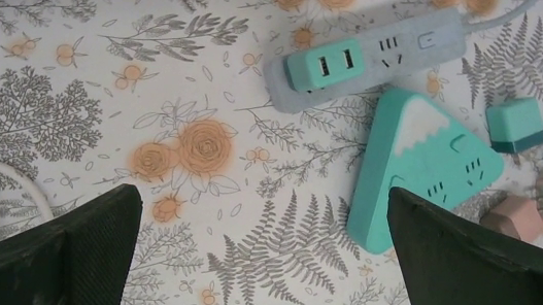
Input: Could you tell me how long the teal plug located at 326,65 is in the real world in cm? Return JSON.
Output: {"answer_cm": 5.3}
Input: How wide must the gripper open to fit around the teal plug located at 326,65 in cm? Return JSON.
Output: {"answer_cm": 2.6}
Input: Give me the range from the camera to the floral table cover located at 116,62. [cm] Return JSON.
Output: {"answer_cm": 29.7}
